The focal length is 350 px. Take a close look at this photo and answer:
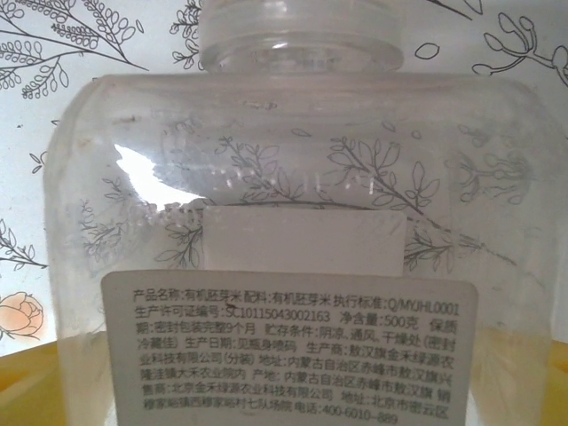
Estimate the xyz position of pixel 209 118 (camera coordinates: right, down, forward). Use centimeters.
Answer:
(-2.3, -2.7, 10.1)

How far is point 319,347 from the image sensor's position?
6.1 centimetres

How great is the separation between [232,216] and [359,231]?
38 mm

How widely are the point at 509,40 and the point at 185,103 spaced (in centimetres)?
9.0

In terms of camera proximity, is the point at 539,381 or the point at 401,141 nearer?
the point at 539,381

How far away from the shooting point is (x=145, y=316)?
6.0cm

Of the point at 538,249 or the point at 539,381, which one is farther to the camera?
the point at 538,249

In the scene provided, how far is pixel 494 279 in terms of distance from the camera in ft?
0.34

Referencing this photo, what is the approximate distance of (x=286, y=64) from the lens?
97 mm

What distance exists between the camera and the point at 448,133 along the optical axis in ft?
0.32

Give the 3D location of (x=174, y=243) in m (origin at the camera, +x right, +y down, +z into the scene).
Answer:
(-0.035, 0.010, 0.109)

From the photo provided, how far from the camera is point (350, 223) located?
100 mm

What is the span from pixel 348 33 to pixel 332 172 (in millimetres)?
38

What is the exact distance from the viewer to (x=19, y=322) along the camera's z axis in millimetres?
121

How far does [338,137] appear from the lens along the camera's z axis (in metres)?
0.10

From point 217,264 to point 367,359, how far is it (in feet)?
0.19

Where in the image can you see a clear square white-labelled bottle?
(284, 195)

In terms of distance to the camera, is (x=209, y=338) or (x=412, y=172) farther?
(x=412, y=172)
